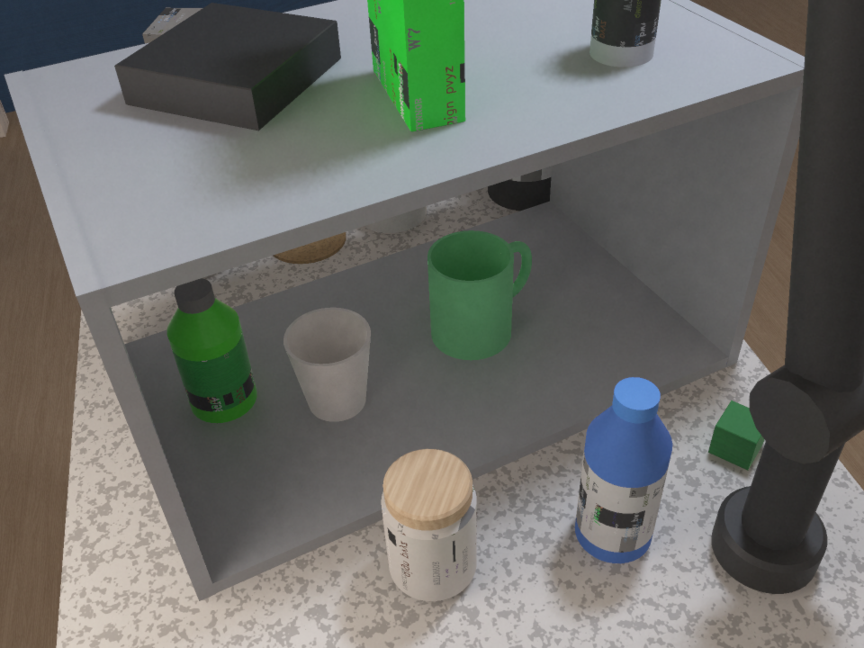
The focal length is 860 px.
Seen from the camera, the box seen at (230, 65) lies at a depth of fifty-eight centimetres.
The distance between the lens and the bottle seen at (623, 474) is fifty-eight centimetres.
Of the spot at pixel (50, 505) and the block seen at (736, 436), the one in front from the camera's view is the block seen at (736, 436).
The range from the camera to the spot at pixel (276, 526) is sixty-seven centimetres.
The z-distance from the camera to the cup seen at (328, 345) is seventy-seven centimetres.
The camera sees the spot at pixel (617, 201) at a depth of eighty-seven centimetres.
The range from the camera to the spot at pixel (264, 242) is forty-eight centimetres.
Measured from the camera, the spot at pixel (243, 344) is seventy-three centimetres away.
